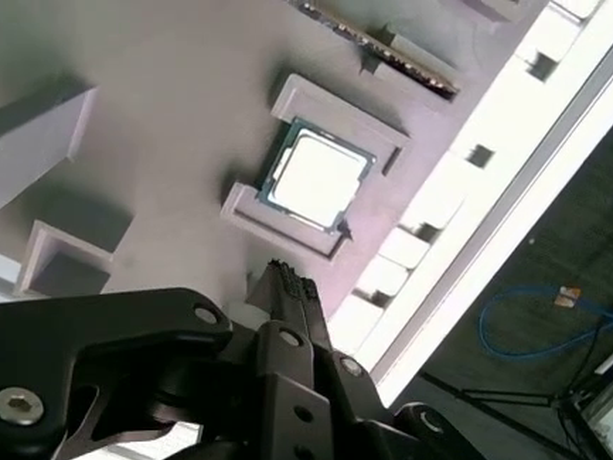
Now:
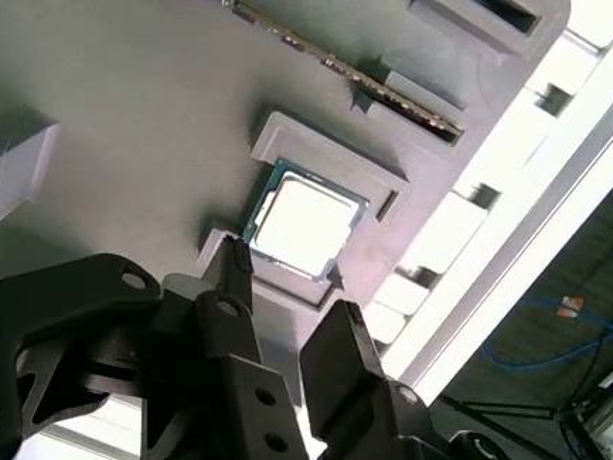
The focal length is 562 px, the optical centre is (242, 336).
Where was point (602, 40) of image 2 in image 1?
[583, 11]
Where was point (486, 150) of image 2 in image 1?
[481, 112]
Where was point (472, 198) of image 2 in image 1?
[468, 158]
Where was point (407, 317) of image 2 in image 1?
[409, 271]
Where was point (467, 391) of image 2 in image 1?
[464, 378]
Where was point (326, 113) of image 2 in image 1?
[337, 77]
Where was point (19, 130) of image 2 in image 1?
[64, 90]
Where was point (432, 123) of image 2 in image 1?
[432, 82]
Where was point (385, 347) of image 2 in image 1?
[389, 300]
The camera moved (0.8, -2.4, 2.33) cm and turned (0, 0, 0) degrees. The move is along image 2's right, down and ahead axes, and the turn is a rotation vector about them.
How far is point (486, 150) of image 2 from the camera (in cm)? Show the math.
Same point in image 1: (481, 112)
Lens distortion: small
Corrected for the turn = (481, 112) rotated by (0, 0, 0) degrees = (481, 112)
Disparity in y = 112 - 150 = -38 px
Pixels from centre = 112 - 336 = -224 px
Depth = (focal length * move down - pixels from centre * move ahead) / disparity = (562 * (-2.4) - (-224) * 2.33) / (-38) = (-1348.8 - (-521.92)) / (-38) = -826.88 / (-38) = 21.8 cm
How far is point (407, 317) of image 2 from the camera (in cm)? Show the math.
Same point in image 1: (409, 271)
Lens distortion: small
Corrected for the turn = (409, 271) rotated by (0, 0, 0) degrees = (409, 271)
Disparity in y = 271 - 317 = -46 px
Pixels from centre = 271 - 336 = -65 px
Depth = (focal length * move down - pixels from centre * move ahead) / disparity = (562 * (-2.4) - (-65) * 2.33) / (-46) = (-1348.8 - (-151.45)) / (-46) = -1197.35 / (-46) = 26.0 cm
